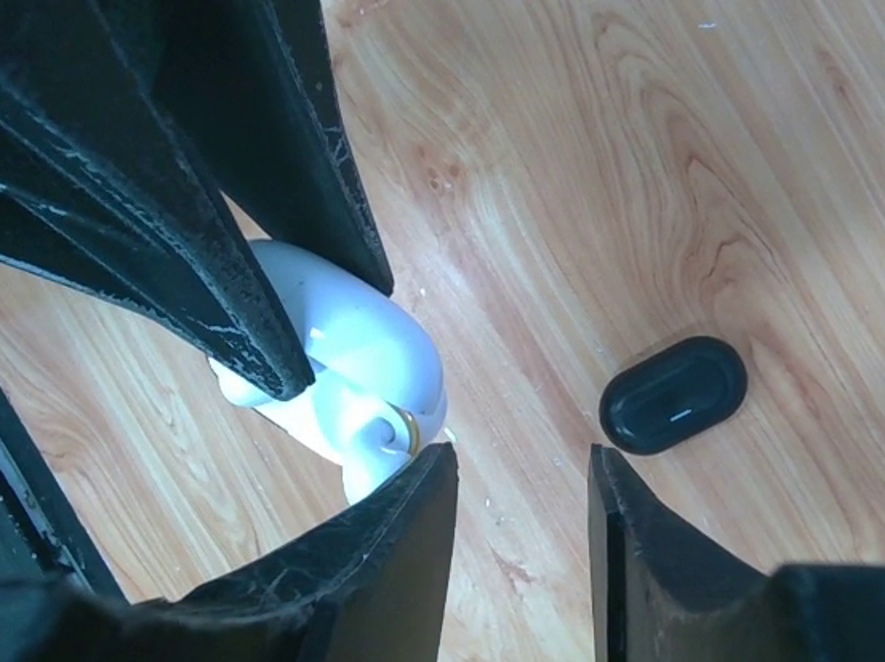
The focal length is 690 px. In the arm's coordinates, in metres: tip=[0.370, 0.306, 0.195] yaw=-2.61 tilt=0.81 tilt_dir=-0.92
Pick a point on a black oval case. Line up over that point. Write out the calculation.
Black oval case: pixel (676, 392)
Going straight down, the gripper lands at: (579, 391)
Offset right in the picture ≈ 0.043 m
Offset up in the picture ≈ 0.002 m
Picture right, in the arm's axes = (cos(yaw), sin(yaw)) = (cos(-2.61), sin(-2.61)) = (-0.862, -0.507)
Picture up, in the arm's axes = (-sin(yaw), cos(yaw)) = (0.507, -0.862)
Move = offset right × picture right + offset up × picture up = 0.043 × (-0.862, -0.507) + 0.002 × (0.507, -0.862) = (-0.036, -0.024) m
Target = tip + move = (0.370, 0.306) + (-0.036, -0.024) = (0.334, 0.282) m
Distance to move = √((-0.036)² + (-0.024)²) = 0.043 m
Lined up already (within 0.02 m)? 0.043 ≥ 0.02, so no
